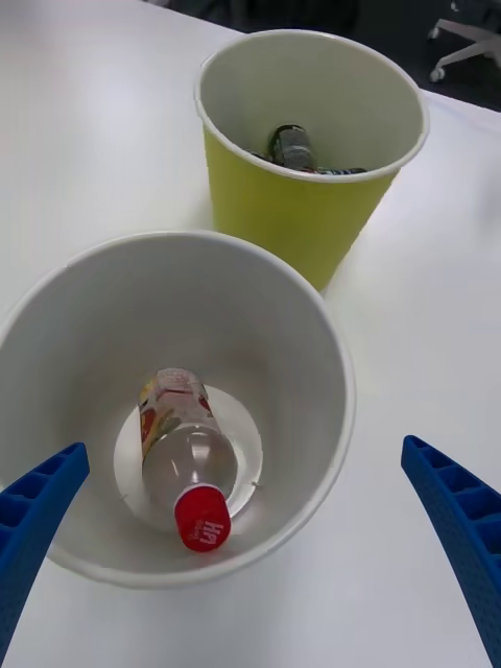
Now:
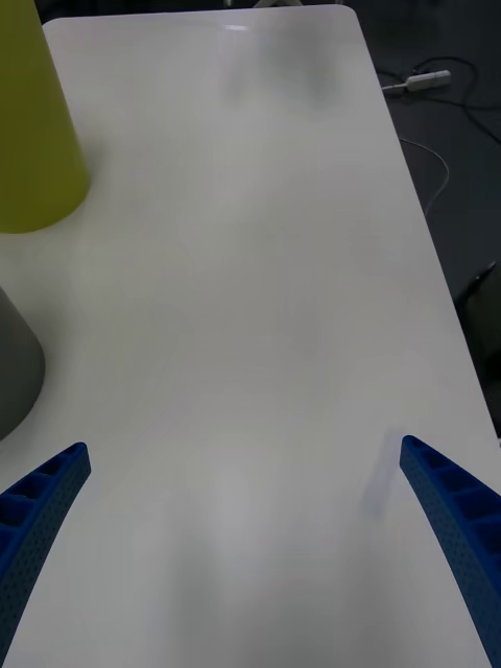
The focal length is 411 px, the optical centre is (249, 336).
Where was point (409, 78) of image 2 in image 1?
out of view
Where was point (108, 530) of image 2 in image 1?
out of view
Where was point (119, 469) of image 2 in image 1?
[316, 614]
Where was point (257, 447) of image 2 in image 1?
[449, 651]
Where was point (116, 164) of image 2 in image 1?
[360, 261]
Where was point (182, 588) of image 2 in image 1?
out of view
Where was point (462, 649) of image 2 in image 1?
out of view
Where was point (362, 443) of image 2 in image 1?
out of view
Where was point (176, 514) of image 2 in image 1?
out of view
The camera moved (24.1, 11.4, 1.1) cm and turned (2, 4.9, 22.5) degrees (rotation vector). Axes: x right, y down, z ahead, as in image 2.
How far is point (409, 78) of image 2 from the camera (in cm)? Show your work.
Match in image 1: out of view, so can't triangulate
Depth by eye ≈ 195.6 cm
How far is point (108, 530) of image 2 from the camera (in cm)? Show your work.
Match in image 1: out of view, so can't triangulate
Depth by eye ≈ 33.8 cm
